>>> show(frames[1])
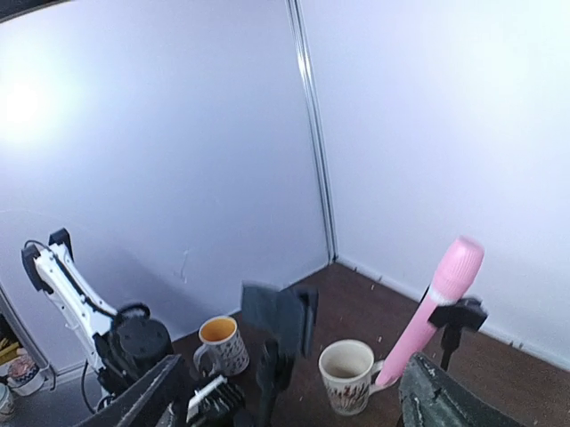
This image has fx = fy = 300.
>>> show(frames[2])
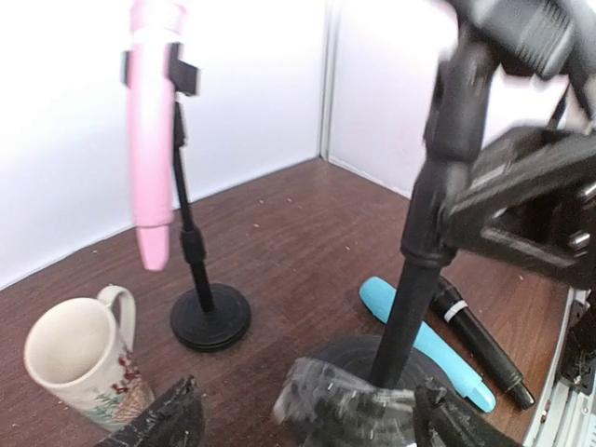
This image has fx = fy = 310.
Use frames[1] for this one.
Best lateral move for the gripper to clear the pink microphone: left.
